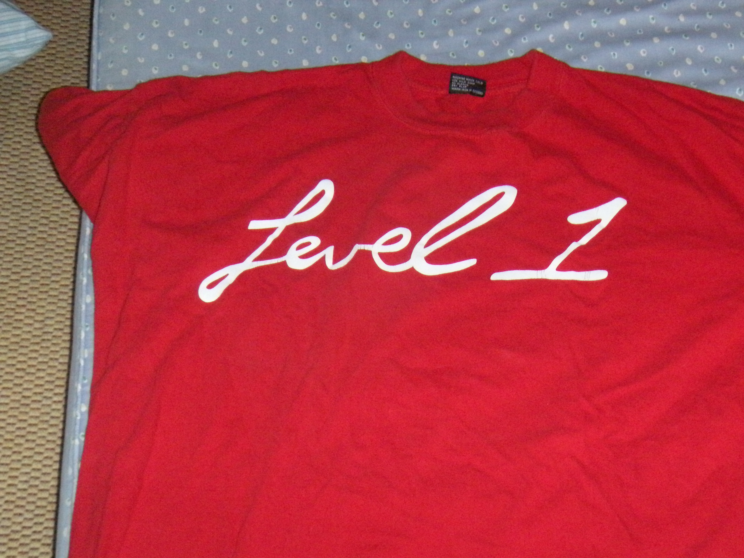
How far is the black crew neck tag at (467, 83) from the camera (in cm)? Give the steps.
Opposite edges: (449, 83), (486, 87)
Actual size ≈ 3.2 cm
Size in the image = √((486 - 449)² + (87 - 83)²) = 37 px
Focal length ≈ 1690 px
Depth = focal length × actual size / size in the image = 1690 × 3.2 / 37 = 146.2 cm
